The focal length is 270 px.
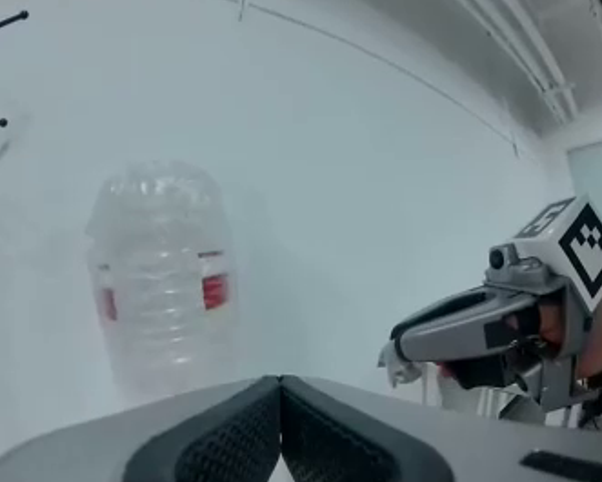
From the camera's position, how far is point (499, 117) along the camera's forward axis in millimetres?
1860

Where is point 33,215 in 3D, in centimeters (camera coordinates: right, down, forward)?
(-64.5, -6.4, 49.1)

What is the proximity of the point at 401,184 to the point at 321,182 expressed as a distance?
42.3 centimetres

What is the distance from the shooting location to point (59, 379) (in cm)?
48.0

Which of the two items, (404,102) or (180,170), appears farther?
(404,102)

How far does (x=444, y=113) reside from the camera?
141.3 cm

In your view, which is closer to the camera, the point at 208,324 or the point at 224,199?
the point at 208,324

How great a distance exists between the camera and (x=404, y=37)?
130.5 centimetres

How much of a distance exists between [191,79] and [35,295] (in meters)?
0.74

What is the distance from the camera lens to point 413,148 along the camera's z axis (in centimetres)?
122.4

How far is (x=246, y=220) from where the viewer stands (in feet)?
2.57

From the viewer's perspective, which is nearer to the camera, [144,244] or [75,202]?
[144,244]

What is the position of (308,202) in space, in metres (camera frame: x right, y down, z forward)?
(0.025, -0.126, 0.896)

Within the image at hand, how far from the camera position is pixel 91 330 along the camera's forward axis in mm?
539

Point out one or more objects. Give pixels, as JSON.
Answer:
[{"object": "big clear water bottle", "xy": [164, 271]}]

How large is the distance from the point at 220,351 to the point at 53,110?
2.480ft

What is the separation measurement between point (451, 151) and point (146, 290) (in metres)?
1.59

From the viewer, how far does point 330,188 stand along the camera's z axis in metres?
0.95
